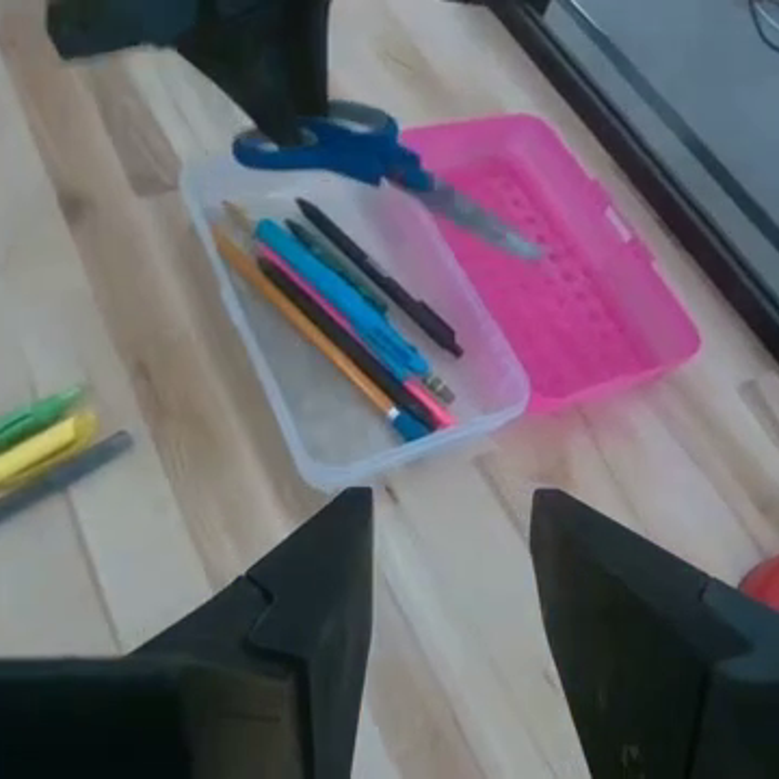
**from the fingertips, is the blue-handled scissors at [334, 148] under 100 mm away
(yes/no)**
no

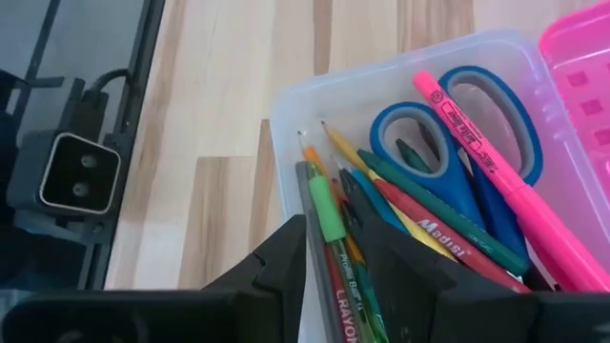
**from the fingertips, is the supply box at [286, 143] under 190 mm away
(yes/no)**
yes

